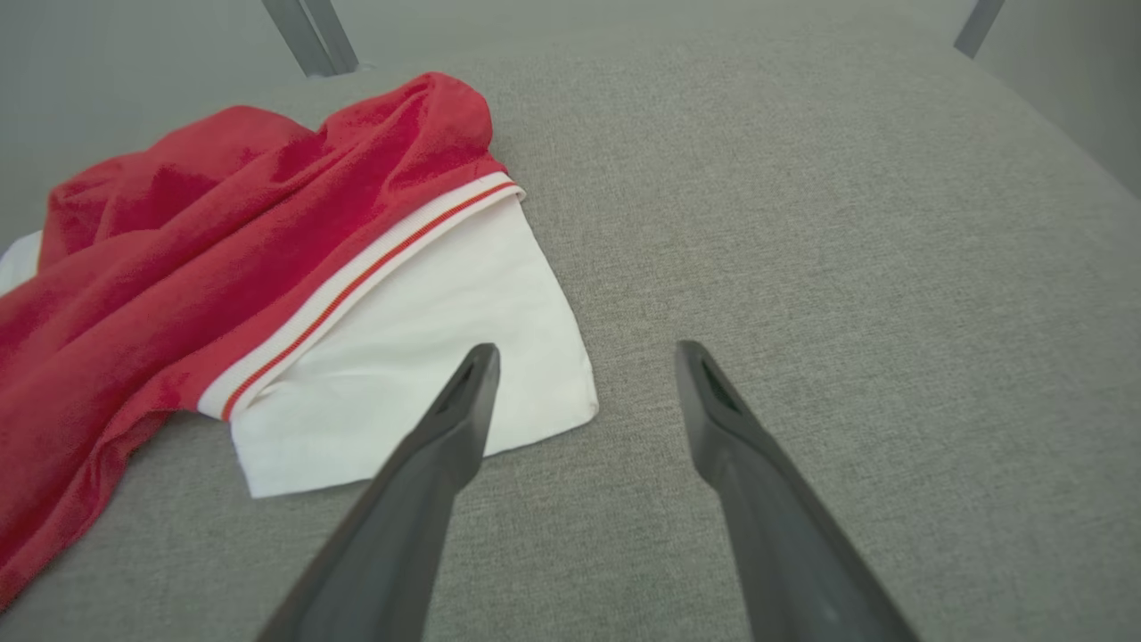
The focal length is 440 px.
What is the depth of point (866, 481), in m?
0.150
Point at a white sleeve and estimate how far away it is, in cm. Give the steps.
Pixel: (411, 358)
Opposite edges: (235, 448), (567, 300)
Size in the image = √((567 − 235)² + (448 − 300)²) = 363 px
Actual size ≈ 13.0 cm
Distance = focal length × actual size ÷ size in the image = 440 × 13.0 ÷ 363 = 15.8 cm
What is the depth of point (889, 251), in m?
0.197
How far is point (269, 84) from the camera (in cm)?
58.6
